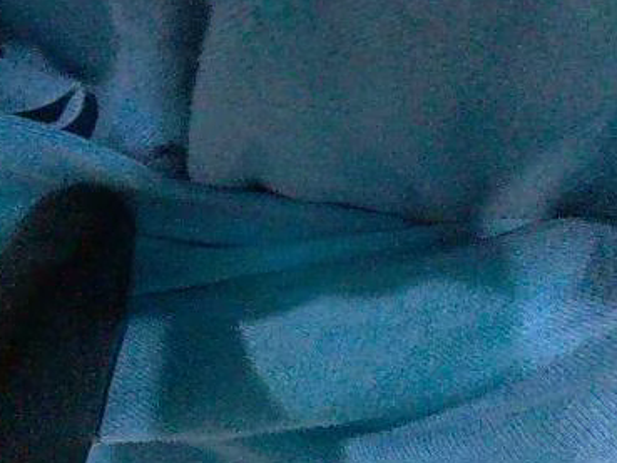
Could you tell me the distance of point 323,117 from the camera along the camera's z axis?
0.080m

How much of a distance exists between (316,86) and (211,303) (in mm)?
37

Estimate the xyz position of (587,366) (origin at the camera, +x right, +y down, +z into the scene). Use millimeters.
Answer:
(34, 16, 83)

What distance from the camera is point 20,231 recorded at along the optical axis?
8.0 centimetres

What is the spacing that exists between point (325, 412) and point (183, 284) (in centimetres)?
2.7

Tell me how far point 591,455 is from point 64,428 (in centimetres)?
6.1

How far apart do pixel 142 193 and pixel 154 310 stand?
1.7 cm

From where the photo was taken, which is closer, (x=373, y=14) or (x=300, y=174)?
(x=373, y=14)

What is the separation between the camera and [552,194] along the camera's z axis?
87mm

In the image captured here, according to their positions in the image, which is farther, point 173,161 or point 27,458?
point 173,161

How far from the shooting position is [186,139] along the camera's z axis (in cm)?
9.3

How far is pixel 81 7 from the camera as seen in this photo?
8.4 centimetres

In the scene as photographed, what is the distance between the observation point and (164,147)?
0.095 metres

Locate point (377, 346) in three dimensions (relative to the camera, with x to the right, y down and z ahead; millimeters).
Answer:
(9, 15, 88)

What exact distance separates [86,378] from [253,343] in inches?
0.88

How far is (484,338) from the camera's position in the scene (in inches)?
3.37

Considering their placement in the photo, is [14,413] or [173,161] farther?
[173,161]

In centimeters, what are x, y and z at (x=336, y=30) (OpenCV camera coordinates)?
(0.3, -2.0, 6.7)

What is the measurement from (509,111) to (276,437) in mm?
56

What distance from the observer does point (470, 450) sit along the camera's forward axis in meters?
0.088

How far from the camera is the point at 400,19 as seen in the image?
0.065 meters
